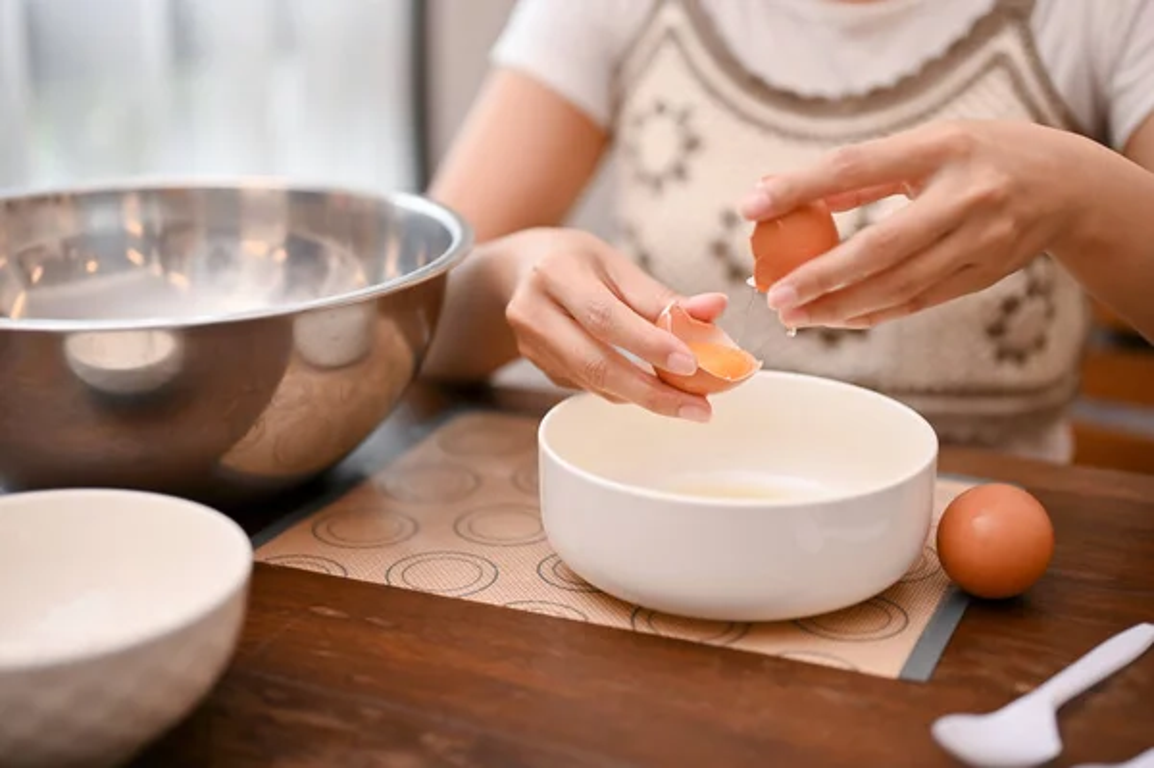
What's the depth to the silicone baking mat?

The camera is 85.5 centimeters from the silicone baking mat.

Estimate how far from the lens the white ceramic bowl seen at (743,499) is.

About 83.5 centimeters from the camera.

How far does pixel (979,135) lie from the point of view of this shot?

About 86.2 centimeters from the camera.

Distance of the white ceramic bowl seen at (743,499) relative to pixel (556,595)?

The distance is about 8.7 centimeters.

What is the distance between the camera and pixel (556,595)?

Pixel (556,595) sits about 83.0 centimeters away.

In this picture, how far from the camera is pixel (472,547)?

It's about 87.8 centimeters away.

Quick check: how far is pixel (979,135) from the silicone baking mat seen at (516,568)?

approx 27.3 centimeters

